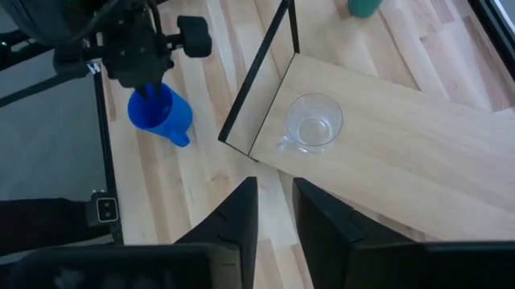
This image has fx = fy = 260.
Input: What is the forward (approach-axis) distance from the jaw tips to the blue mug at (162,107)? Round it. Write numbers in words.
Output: Fifteen inches
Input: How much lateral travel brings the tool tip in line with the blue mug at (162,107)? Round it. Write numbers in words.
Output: Left: seven inches
